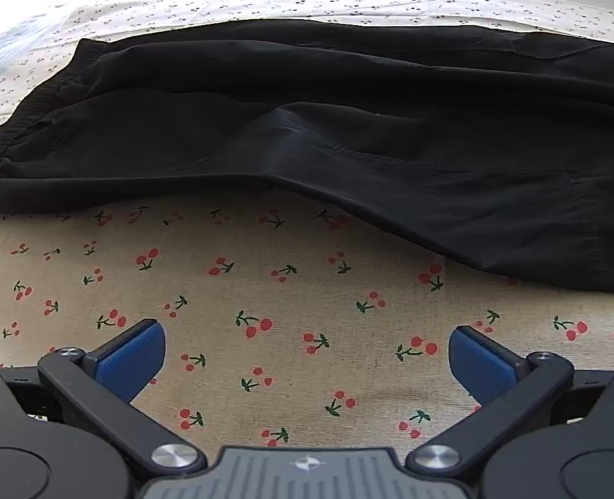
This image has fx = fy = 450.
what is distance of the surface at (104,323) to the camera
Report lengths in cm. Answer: 22.2 centimeters
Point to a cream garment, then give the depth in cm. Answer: I don't see any cream garment in this image.
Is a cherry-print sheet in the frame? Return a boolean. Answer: true
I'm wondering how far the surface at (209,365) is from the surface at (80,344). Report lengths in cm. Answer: 7.6 centimeters
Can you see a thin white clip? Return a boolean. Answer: false
